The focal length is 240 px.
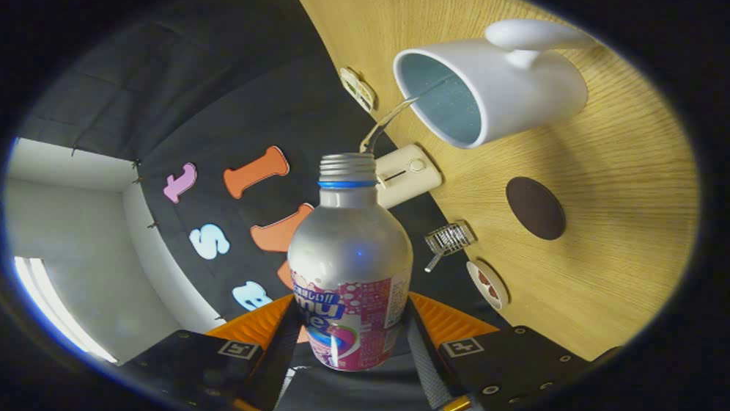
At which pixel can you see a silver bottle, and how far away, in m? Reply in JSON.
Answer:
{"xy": [350, 261], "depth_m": 0.098}

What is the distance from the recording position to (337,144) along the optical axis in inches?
30.89

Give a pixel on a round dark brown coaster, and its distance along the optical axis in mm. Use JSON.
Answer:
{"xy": [535, 208], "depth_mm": 233}

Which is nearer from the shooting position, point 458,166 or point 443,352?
point 443,352

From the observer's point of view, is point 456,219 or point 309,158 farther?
point 309,158

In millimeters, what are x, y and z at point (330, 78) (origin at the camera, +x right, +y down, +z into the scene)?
(-110, -520, 735)

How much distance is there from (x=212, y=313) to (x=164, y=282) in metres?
0.449

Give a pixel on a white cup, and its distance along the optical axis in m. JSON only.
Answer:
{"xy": [491, 89], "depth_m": 0.100}

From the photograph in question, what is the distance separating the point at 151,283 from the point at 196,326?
502 millimetres

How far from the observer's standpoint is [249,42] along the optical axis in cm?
53.4

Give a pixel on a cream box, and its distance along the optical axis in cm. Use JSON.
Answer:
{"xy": [407, 175], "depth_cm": 47.6}

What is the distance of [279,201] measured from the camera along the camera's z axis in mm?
812

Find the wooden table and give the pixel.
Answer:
(609, 261)

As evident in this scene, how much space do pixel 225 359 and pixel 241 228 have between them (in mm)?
877

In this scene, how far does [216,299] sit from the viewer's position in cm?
88.9

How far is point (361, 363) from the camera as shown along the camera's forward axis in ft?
0.378

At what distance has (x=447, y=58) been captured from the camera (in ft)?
0.325

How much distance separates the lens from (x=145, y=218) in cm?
107.3

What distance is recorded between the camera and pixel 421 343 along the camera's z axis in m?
0.090

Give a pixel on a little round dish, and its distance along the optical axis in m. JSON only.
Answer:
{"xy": [487, 284], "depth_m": 0.495}

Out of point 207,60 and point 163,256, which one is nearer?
point 207,60

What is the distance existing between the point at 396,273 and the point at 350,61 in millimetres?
532

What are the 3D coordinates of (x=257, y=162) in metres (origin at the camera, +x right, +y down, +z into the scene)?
(-0.381, -0.180, 0.788)
